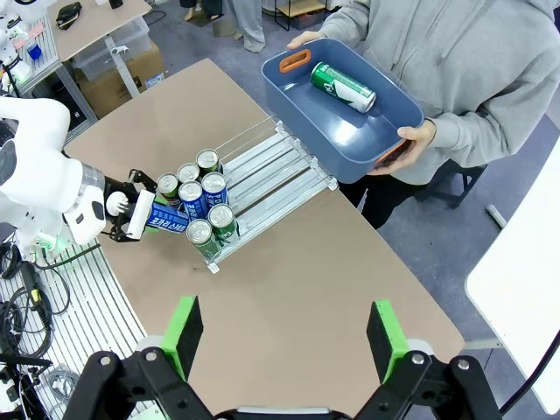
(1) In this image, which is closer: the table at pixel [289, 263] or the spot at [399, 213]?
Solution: table at pixel [289, 263]
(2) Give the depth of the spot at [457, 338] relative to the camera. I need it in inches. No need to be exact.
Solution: 26
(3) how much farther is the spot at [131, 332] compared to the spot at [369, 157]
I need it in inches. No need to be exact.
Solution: 7
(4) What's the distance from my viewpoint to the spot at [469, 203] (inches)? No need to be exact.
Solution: 70
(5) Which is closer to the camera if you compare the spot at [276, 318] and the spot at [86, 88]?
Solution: spot at [276, 318]
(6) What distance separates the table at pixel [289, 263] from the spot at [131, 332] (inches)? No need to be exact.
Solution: 20
